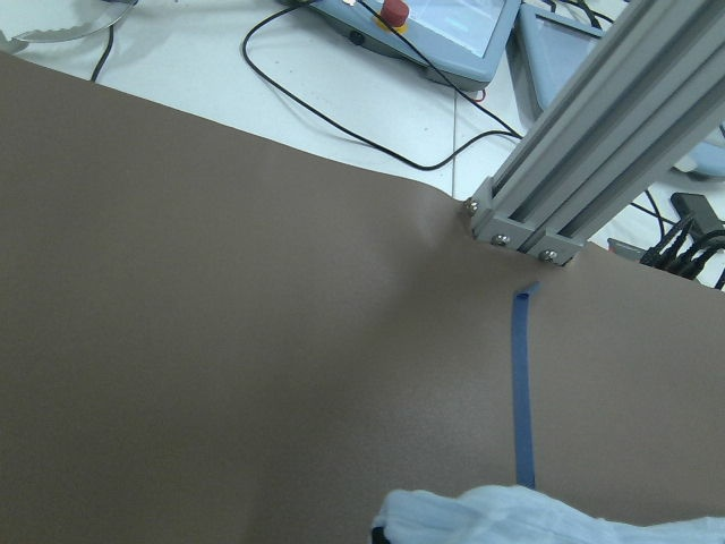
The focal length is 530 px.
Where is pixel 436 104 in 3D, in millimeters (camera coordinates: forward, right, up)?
(557, 78, 180)

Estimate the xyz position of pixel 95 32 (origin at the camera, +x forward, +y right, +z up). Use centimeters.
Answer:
(45.5, -23.2, 21.0)

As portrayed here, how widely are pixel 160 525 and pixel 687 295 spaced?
1.135 ft

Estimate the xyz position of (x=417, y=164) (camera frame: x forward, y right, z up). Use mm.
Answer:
(499, 52, 105)

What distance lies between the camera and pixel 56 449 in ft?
0.629

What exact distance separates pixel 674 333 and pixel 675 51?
0.187m

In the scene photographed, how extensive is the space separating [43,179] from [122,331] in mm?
88

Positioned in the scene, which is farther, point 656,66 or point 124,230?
point 124,230

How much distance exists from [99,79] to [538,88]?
44.7 centimetres

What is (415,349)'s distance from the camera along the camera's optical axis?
10.36 inches

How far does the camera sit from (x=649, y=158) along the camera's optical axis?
10.13 inches

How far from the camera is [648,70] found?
0.223 meters

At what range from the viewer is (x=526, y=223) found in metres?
0.302

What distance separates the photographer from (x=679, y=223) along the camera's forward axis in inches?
16.96

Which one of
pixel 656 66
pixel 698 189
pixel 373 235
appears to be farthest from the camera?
pixel 698 189

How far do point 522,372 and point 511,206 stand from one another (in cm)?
9.0

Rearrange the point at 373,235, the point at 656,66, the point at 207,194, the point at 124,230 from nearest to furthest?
the point at 656,66 → the point at 124,230 → the point at 207,194 → the point at 373,235

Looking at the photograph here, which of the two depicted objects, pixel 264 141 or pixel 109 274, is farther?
pixel 264 141

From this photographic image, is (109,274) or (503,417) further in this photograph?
(503,417)

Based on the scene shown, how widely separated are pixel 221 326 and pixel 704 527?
241 mm

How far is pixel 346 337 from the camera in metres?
0.254

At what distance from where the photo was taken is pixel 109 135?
27.3 centimetres

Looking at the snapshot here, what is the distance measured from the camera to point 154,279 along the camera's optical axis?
23.9 cm
